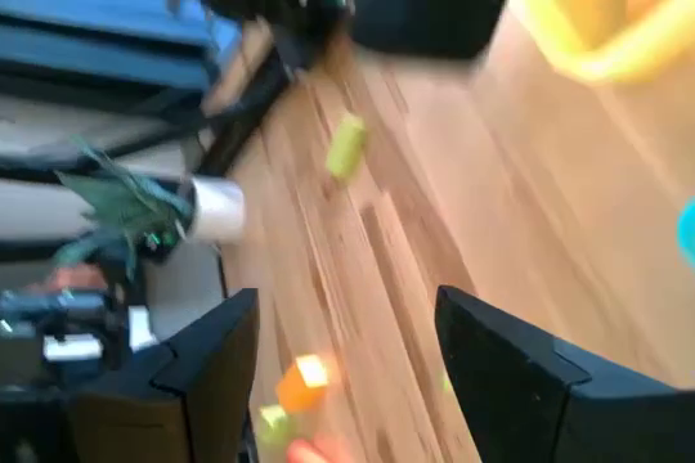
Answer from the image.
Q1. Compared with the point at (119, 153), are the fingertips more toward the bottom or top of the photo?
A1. bottom

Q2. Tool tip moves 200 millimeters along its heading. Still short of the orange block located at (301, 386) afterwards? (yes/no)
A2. yes

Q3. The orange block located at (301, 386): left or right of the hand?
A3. left

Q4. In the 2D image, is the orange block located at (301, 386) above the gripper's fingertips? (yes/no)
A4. no

